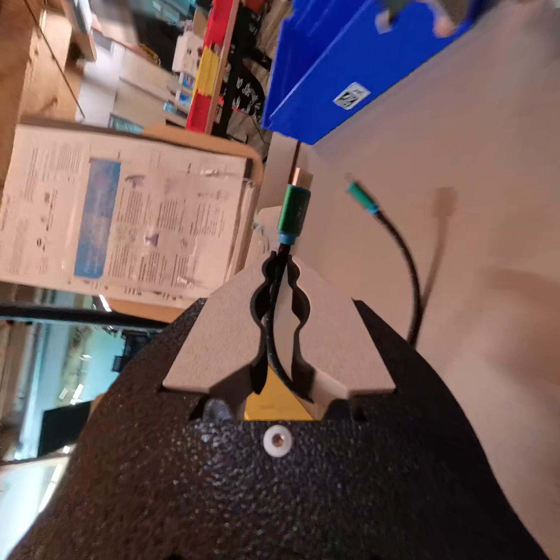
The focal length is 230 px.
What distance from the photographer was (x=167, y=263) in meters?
0.420

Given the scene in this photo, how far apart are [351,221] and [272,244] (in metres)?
0.225

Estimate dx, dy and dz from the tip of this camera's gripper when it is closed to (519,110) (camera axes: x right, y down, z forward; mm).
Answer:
(194, -123, 38)

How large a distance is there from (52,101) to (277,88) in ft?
23.753

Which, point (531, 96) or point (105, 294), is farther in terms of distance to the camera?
point (105, 294)

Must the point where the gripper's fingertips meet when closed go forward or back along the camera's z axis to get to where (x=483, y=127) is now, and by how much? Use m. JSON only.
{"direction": "forward", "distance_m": 0.058}

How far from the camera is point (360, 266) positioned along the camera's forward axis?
30.2 cm

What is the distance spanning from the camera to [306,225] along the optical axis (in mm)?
428

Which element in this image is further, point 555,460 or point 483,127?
point 483,127

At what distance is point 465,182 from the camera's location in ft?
0.705

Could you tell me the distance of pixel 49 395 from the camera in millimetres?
4630

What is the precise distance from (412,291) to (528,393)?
4.24 inches

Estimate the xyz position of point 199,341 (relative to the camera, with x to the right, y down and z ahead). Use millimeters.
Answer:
(-27, 20, 78)

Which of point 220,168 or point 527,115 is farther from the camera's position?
point 220,168

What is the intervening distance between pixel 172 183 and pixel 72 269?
0.233m

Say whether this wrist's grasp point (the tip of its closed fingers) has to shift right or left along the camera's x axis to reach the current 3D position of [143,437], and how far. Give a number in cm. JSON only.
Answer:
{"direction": "left", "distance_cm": 3.1}

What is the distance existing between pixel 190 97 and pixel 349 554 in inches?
103.74

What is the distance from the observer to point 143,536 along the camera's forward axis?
3.8 centimetres

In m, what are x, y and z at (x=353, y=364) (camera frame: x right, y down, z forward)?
(0.022, 0.025, 0.071)

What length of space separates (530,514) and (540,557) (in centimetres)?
18.7

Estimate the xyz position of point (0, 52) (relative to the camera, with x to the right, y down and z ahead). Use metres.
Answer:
(-4.217, -3.429, 3.548)

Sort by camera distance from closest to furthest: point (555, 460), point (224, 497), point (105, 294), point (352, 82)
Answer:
point (224, 497) < point (555, 460) < point (352, 82) < point (105, 294)

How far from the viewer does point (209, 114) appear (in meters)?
1.549

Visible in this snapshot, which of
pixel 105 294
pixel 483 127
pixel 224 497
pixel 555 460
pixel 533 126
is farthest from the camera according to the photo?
pixel 105 294

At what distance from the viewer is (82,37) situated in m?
4.881

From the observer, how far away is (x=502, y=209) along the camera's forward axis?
0.188 m

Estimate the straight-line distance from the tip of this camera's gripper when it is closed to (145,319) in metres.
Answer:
0.768
